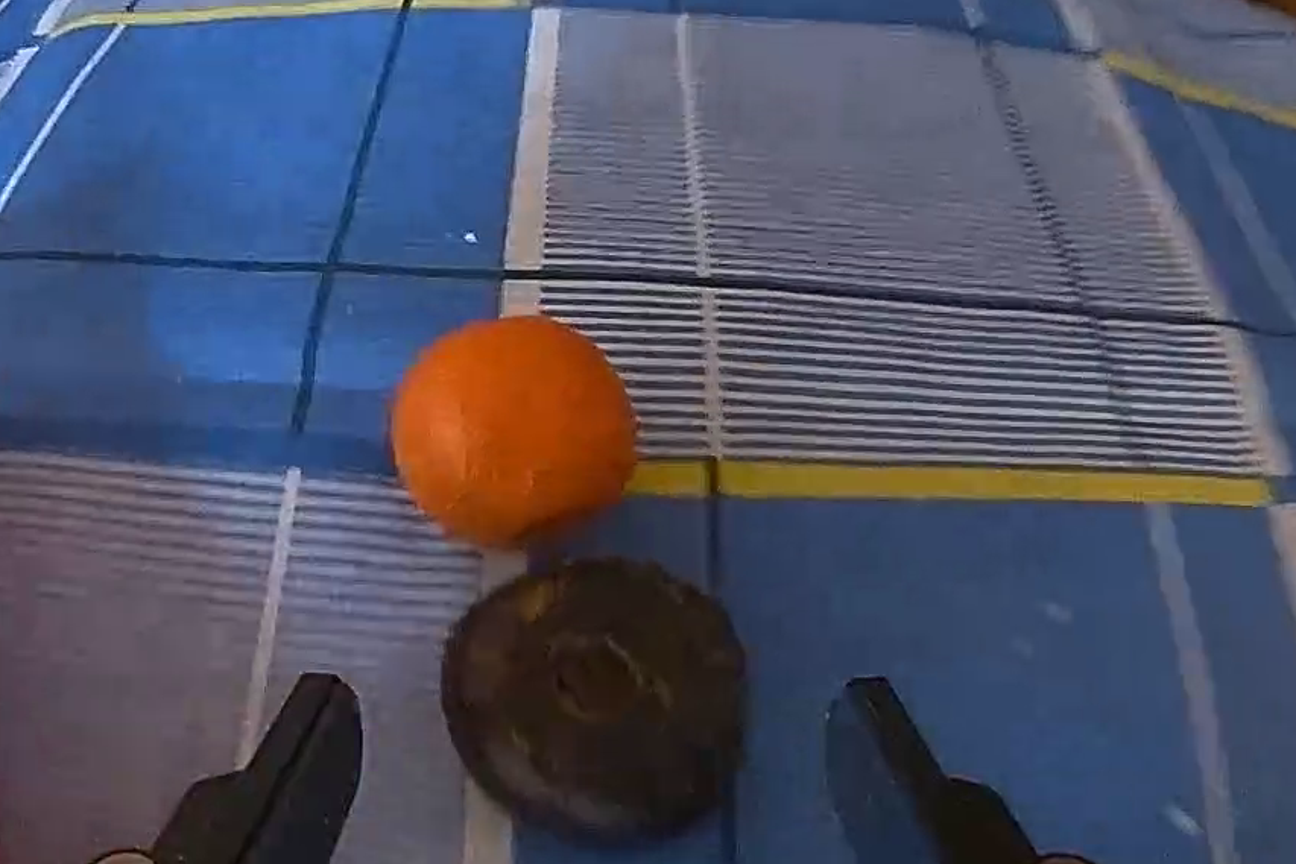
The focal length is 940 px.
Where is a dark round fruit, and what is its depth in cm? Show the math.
Position in the image: (593, 677)
Edge pixels: (442, 700), (745, 700)
Span in the image = 745 - 442 = 303 px
Real span ≈ 4.4 cm
Depth = focal length × real span / span in the image = 940 × 4.4 / 303 = 13.7 cm
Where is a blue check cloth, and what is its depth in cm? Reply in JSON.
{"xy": [1243, 424], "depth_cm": 18.4}
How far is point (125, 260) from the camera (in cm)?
19.4
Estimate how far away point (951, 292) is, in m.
0.200
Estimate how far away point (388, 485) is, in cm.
16.9
